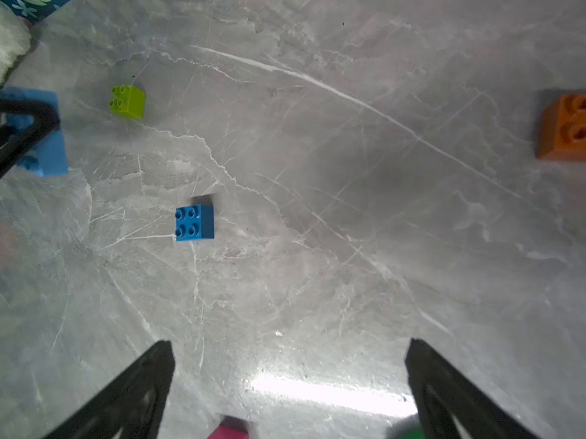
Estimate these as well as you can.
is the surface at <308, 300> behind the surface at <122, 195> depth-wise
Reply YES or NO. NO
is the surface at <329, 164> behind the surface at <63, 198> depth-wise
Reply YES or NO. NO
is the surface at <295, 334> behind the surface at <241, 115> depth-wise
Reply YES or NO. NO
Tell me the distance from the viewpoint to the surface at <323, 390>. ~20.1 centimetres
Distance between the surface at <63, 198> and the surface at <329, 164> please ~39.2 centimetres
